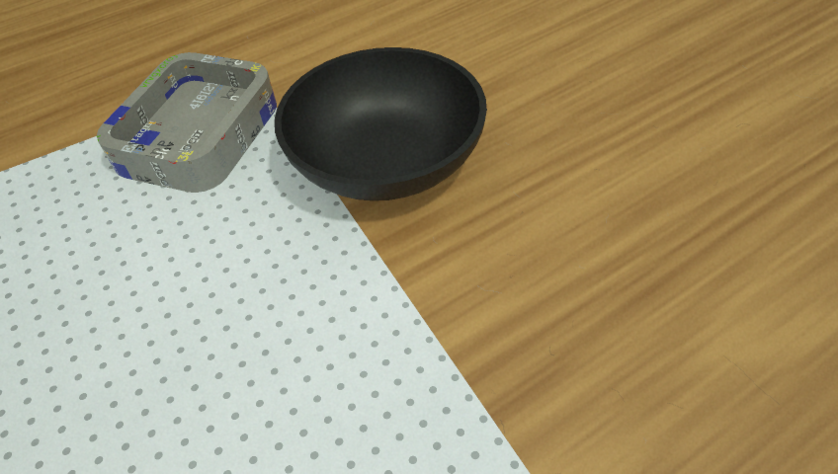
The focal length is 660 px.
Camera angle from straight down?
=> about 40 deg
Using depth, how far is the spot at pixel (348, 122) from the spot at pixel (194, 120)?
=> about 7.6 centimetres
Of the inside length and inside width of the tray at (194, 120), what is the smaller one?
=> about 4.8 centimetres
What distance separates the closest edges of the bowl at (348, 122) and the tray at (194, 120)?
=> about 2.3 centimetres
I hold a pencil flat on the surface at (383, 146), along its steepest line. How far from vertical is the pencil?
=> about 90 deg
